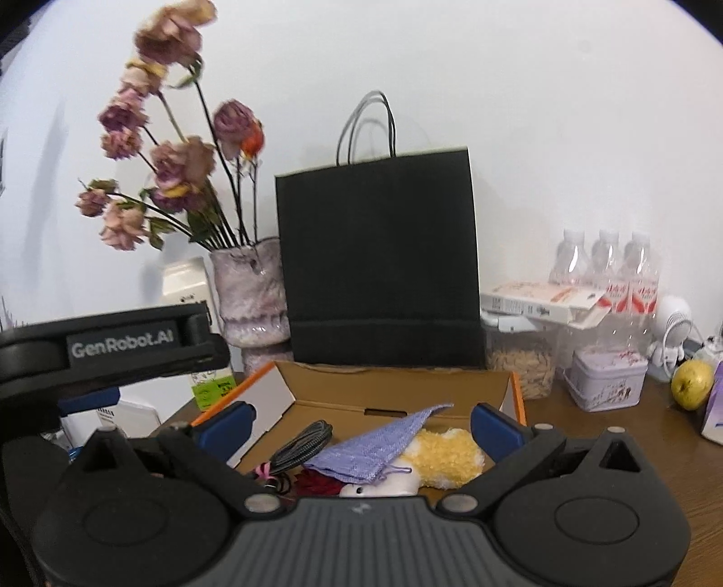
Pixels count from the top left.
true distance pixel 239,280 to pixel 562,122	53.1 cm
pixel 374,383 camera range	43.1 cm
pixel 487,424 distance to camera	11.4 cm
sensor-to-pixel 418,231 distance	37.0 cm
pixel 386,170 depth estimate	36.0 cm
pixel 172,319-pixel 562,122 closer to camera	pixel 172,319
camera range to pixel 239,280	43.9 cm
